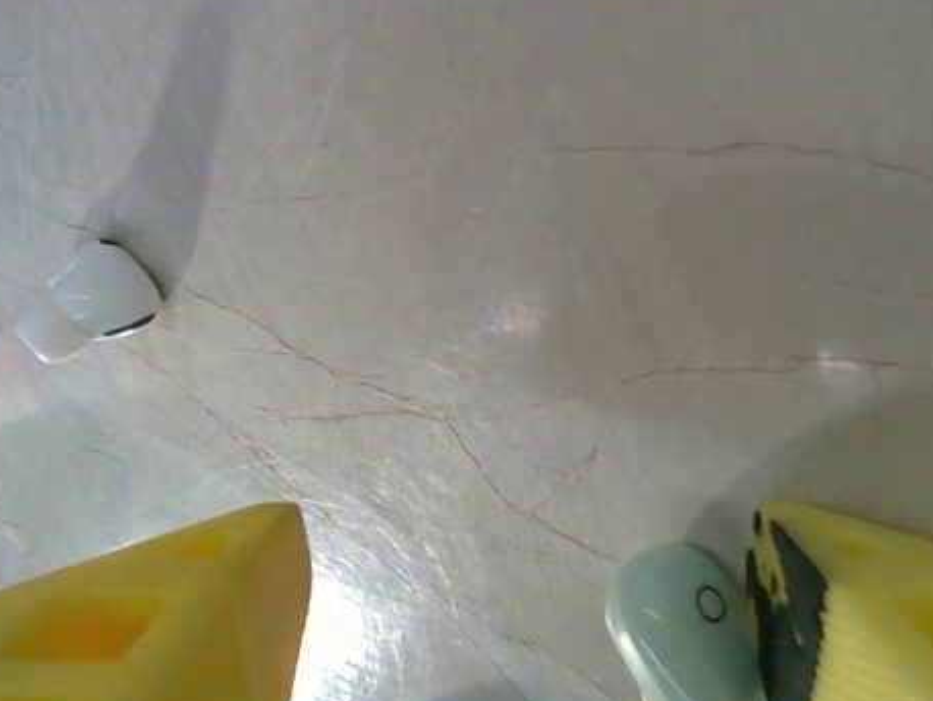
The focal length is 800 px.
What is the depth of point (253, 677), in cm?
7.9
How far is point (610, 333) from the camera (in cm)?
9.6
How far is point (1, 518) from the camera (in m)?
0.234
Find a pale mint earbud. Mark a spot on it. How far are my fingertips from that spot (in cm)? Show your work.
Where the fingertips would meet: pixel (526, 545), depth ≈ 9.3 cm
Pale mint earbud: pixel (687, 632), depth ≈ 8.9 cm
Ahead = object depth - fingertip depth = 8.9 - 9.3 = -0.4 cm
Right of the fingertips ≈ 1.8 cm
Down from the fingertips ≈ 0.9 cm
Straight-line distance = sqrt(ahead^2 + right^2 + down^2) = sqrt((-0.4)^2 + 1.8^2 + 0.9^2) = 2.1 cm
